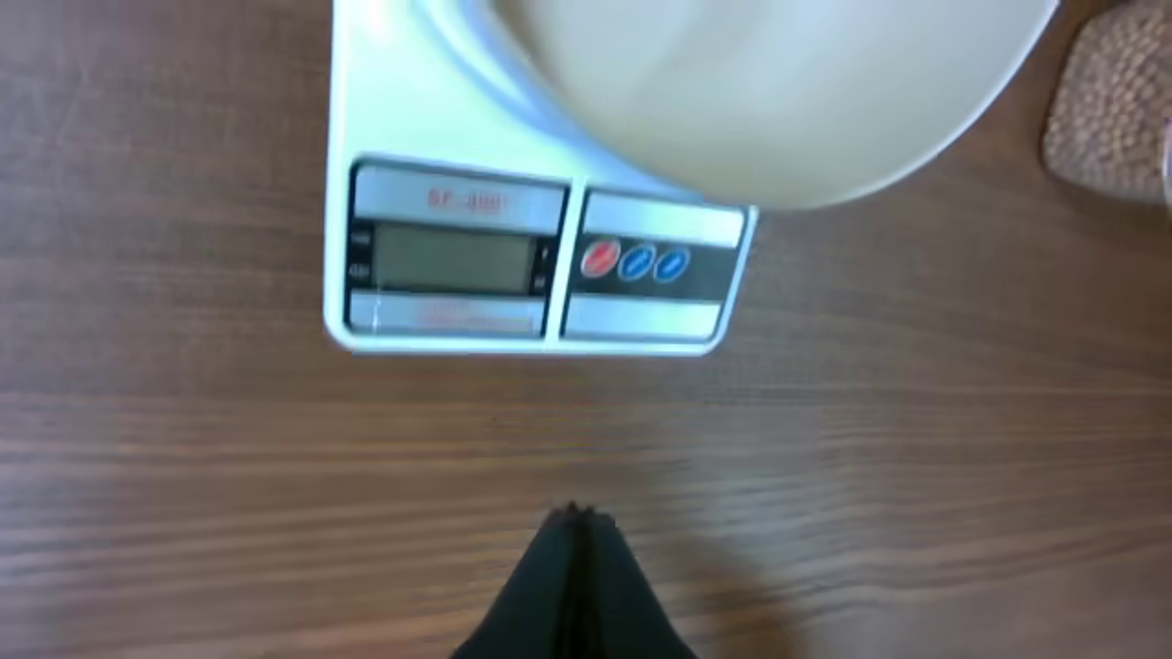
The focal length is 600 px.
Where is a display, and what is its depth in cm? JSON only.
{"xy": [429, 259], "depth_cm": 18.8}
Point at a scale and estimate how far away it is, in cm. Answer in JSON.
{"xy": [515, 248], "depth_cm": 19.7}
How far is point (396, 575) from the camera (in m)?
0.23
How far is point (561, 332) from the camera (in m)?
0.22
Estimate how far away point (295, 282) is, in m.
0.19
